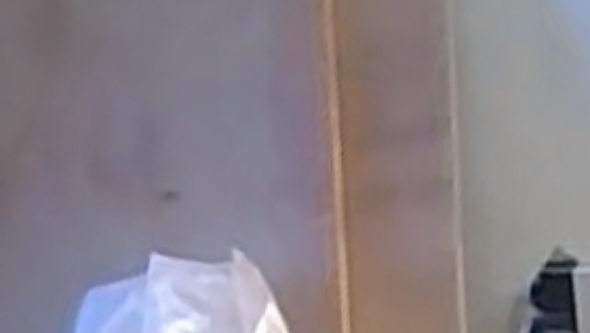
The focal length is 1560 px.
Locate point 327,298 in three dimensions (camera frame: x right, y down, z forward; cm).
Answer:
(2.2, 9.0, 107.5)

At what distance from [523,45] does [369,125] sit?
0.389 feet

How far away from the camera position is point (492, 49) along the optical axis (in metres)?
1.089

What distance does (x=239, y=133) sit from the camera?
1.097 metres

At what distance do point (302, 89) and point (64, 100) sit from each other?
18.4cm

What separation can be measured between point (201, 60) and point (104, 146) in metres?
0.100

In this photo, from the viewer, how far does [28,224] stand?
46.64 inches

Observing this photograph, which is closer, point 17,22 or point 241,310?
point 241,310

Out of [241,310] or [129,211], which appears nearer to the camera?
[241,310]

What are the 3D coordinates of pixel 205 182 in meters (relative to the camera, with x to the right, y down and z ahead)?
(-0.063, 0.011, 1.101)

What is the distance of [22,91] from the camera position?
1173mm

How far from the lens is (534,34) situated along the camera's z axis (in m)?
1.091

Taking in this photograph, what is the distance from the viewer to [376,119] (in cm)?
109.4

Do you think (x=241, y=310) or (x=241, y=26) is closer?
(x=241, y=310)

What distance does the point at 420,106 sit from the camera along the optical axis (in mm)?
1089

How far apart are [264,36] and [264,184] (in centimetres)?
10.5

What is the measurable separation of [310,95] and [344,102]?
0.079 feet

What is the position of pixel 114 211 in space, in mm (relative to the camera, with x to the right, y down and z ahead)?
(-132, 33, 1136)

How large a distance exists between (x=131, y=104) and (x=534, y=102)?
11.15 inches

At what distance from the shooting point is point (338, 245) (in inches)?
42.59

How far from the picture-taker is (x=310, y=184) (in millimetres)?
1089
